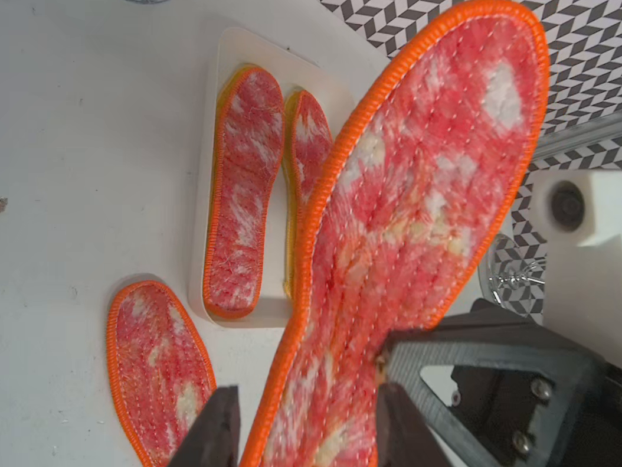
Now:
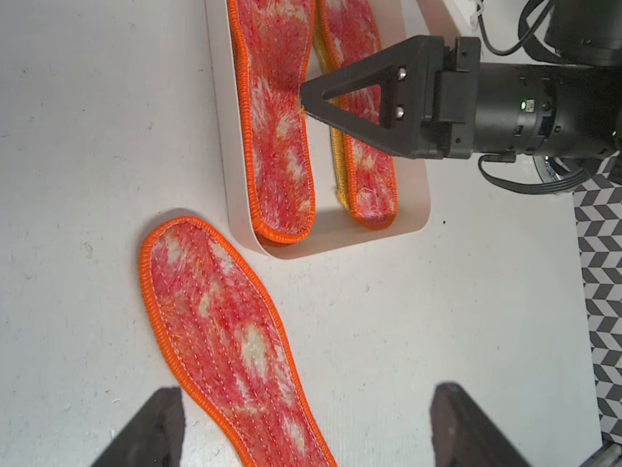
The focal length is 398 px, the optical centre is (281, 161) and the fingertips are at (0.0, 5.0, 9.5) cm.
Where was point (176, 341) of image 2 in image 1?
[123, 381]
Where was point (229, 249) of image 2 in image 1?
[183, 314]
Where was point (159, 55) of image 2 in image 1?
[159, 158]
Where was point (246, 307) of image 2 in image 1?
[188, 365]
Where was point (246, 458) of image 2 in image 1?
out of view
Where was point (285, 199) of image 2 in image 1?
[233, 281]
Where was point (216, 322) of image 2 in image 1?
[160, 372]
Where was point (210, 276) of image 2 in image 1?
[163, 333]
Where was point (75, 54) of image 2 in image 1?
[100, 149]
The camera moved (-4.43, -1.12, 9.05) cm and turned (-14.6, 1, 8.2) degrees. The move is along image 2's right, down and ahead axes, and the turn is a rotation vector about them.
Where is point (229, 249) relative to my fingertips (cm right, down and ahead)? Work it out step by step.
Match in image 1: (183, 314)
Lens distortion: small, but non-square pixels can throw off triangulation
Depth by eye ≈ 28.1 cm
Right of the camera ≈ -3.7 cm
Down from the camera ≈ 5.8 cm
Offset = (right, down, depth) - fingertips = (-3.7, 5.8, 28.1) - (0.0, 5.0, 9.5) = (-3.7, 0.8, 18.6) cm
Between the fingers? no
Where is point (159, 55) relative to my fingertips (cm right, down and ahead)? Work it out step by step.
Match in image 1: (159, 158)
Lens distortion: small
Without the rotation = (159, 158) rotated by (14.6, -1, -8.2) degrees = (141, 73)
Shift in x = 141 - 159 = -18 px
Pixels from centre = 141 - 281 = -140 px
Depth = (focal length * move right - pixels from centre * move ahead) / shift = (398 * (-4.43) - (-140) * 9.05) / (-18) = (-1763.14 - (-1267)) / (-18) = -496.14 / (-18) = 27.6 cm
Right of the camera ≈ -8.5 cm
Down from the camera ≈ -7.0 cm
Offset = (right, down, depth) - fingertips = (-8.5, -7.0, 27.6) - (0.0, 5.0, 9.5) = (-8.5, -12.0, 18.1) cm
Between the fingers? no
